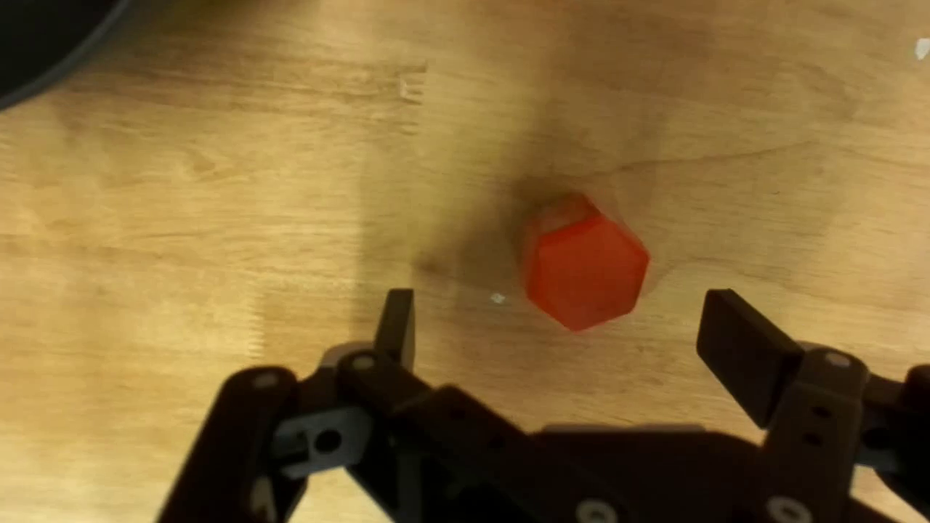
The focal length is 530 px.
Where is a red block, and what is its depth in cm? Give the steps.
Position in the image: (585, 255)
Opposite edges: (547, 312), (612, 221)
Apparent size = √((612 - 547)² + (312 - 221)²) = 112 px
Actual size ≈ 3.4 cm
Distance from the camera = focal length · actual size / apparent size = 530 · 3.4 / 112 = 16.1 cm
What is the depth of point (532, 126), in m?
0.17
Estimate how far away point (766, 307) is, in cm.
19.9
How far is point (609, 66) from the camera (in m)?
0.17
